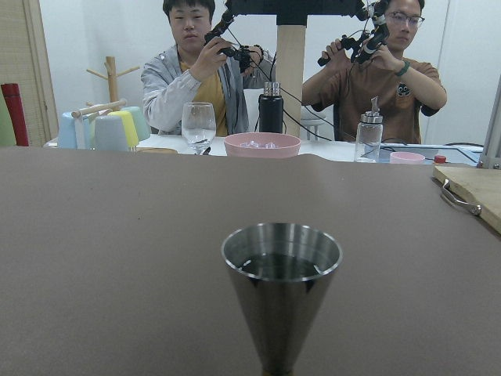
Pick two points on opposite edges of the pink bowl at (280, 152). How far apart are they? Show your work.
Physical size ≈ 18.0 cm
Edge pixels: (225, 145), (300, 145)
Size in the image = 300 - 225 = 75 px
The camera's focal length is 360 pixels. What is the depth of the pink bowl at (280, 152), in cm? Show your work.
Distance = focal length · physical size / size in the image = 360 · 18.0 / 75 = 86.4 cm
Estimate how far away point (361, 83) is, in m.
1.614
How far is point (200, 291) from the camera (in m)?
0.311
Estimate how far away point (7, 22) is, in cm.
160.9
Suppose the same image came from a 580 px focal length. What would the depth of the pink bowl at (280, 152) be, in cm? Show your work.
Distance = focal length · physical size / size in the image = 580 · 18.0 / 75 = 139.2 cm
